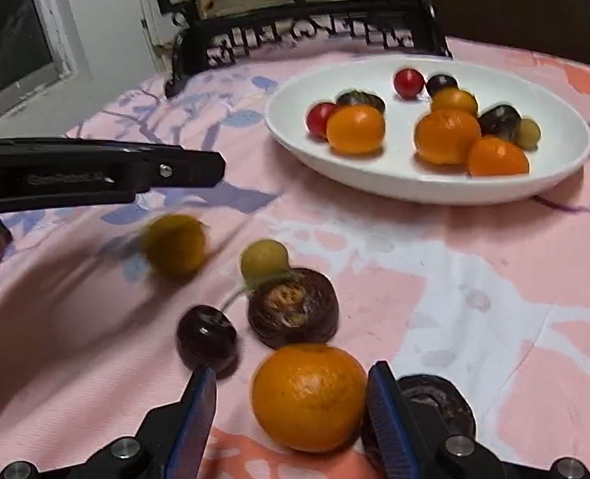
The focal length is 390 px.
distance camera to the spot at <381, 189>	20.8cm
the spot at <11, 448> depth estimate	13.3cm
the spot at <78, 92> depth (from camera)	116.2cm
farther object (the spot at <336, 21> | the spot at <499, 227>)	the spot at <336, 21>
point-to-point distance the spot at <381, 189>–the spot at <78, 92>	135.0cm
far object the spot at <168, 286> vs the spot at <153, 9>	the spot at <153, 9>
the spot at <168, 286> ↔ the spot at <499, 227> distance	19.2cm
